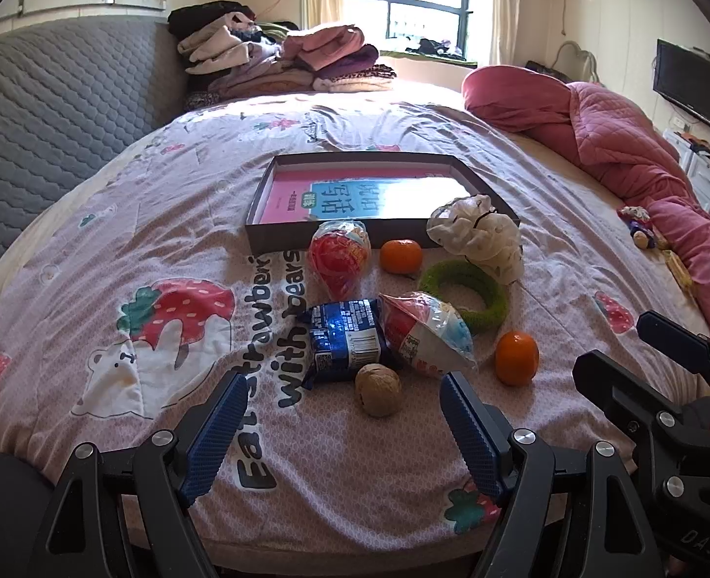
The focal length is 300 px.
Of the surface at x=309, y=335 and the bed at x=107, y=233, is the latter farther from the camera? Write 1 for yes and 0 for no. 1
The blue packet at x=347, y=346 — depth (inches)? 7.7 in
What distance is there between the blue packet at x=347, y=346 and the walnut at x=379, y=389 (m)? 0.038 m
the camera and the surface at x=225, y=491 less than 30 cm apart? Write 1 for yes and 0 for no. 1
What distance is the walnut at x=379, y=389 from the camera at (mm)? 172 mm
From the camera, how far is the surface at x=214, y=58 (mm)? 959 mm
